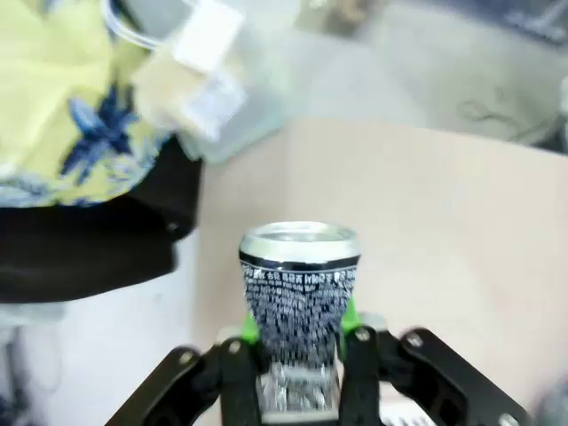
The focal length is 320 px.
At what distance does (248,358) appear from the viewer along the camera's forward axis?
100 millimetres

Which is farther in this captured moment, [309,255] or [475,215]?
[475,215]

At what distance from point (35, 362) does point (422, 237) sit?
168.3cm

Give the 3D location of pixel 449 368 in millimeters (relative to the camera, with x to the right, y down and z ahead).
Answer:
(50, 46, 82)

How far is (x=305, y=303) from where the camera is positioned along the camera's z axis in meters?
0.108

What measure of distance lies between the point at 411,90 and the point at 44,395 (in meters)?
2.217

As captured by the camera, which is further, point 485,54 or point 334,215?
point 485,54

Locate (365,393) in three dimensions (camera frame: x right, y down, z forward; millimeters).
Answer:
(22, 50, 80)

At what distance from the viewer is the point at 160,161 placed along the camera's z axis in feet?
1.035

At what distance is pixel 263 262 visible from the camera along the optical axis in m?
0.108

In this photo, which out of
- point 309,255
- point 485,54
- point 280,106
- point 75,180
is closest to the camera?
point 309,255

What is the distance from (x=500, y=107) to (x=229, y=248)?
59.52 inches

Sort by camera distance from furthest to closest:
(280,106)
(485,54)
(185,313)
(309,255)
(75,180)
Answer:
(485,54), (185,313), (280,106), (75,180), (309,255)

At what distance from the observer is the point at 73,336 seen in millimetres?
1106

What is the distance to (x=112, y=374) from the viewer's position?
108.9 cm

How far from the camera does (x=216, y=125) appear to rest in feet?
0.740

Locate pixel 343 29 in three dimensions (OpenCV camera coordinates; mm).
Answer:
(258, -854, 1276)

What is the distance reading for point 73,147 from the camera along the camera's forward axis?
17.8 centimetres

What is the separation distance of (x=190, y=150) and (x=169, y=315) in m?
1.012

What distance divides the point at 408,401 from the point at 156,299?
105.3 centimetres

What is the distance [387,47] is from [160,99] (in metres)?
1.399

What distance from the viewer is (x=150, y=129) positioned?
24.2cm

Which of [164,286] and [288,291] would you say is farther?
[164,286]
